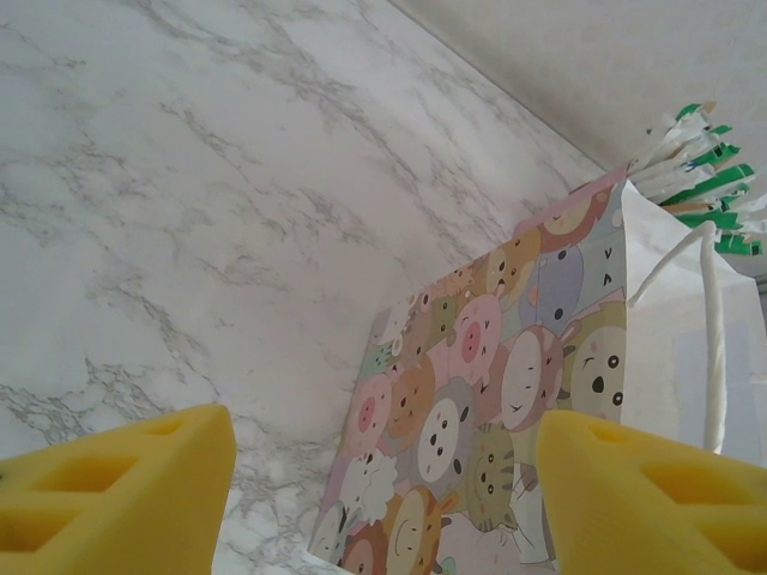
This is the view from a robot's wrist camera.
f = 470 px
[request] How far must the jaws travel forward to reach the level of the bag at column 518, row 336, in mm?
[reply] 142 mm.
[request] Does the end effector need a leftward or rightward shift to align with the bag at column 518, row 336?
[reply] Right.
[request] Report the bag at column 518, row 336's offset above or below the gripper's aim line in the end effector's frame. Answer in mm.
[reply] Down 75 mm.
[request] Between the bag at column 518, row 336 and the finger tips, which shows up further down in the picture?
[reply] The finger tips.
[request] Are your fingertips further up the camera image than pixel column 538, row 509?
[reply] Yes.
